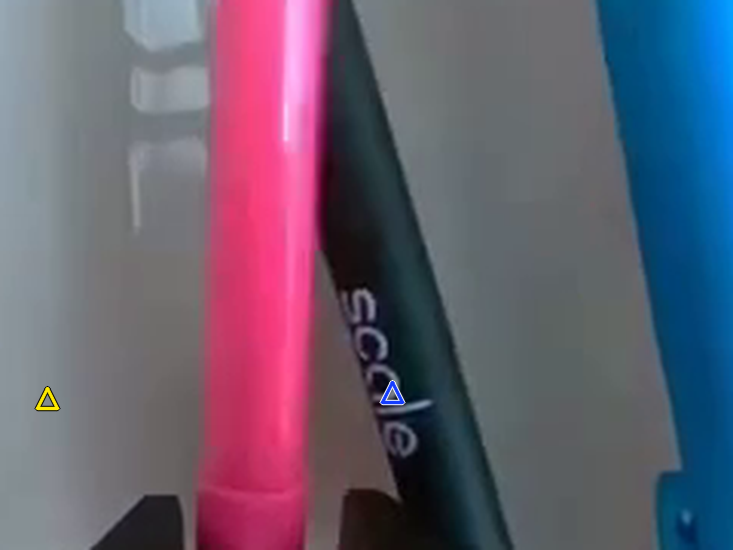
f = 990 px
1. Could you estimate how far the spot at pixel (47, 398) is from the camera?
11.1 centimetres.
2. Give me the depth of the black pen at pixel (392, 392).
9.8 centimetres.
